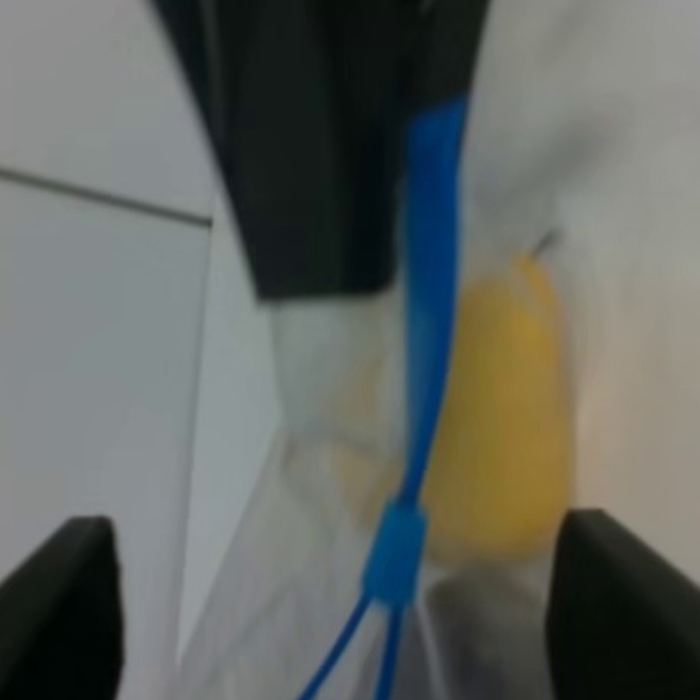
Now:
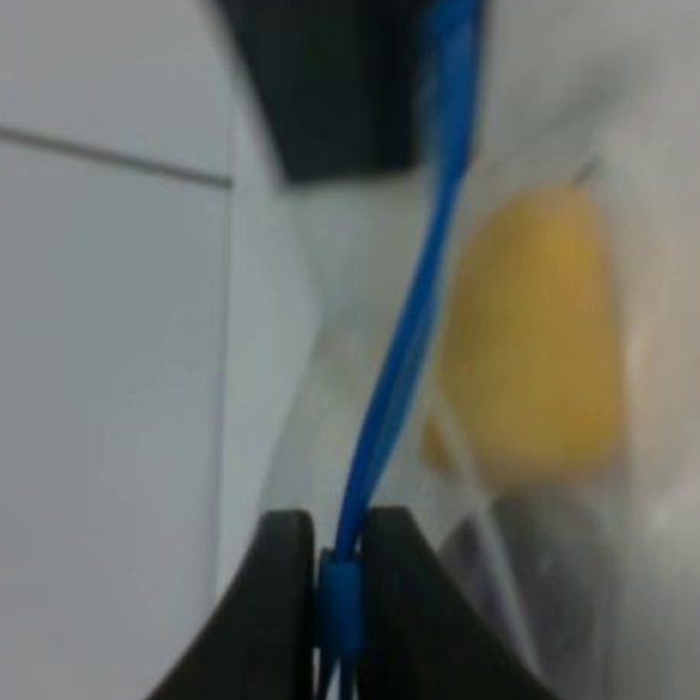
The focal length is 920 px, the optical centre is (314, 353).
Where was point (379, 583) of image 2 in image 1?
on the gripper
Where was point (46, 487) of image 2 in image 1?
[5, 566]
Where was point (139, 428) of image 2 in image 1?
[101, 505]
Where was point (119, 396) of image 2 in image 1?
[82, 474]
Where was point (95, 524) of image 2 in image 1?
hidden
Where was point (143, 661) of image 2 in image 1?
out of view
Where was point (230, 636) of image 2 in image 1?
on the gripper
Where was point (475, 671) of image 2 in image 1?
on the gripper
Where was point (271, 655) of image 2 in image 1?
on the gripper
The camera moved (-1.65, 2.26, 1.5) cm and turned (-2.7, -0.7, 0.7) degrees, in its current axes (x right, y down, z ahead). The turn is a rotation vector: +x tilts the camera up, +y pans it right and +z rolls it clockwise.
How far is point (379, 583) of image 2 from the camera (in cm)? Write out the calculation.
In image 1: it moves with the camera, so can't triangulate
Depth by eye: about 10.1 cm
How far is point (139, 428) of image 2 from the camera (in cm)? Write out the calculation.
In image 1: (101, 505)
Lens distortion: small
Corrected for the turn = (101, 505) rotated by (2.7, 0.7, -0.7) degrees = (116, 463)
Shift in y = 463 - 428 = 35 px
Pixels from centre = 463 - 353 = 110 px
Depth = (focal length * move down - pixels from centre * move ahead) / shift = (920 * 2.26 - 110 * 1.5) / 35 = (2079.2 - 165) / 35 = 1914.2 / 35 = 54.7 cm
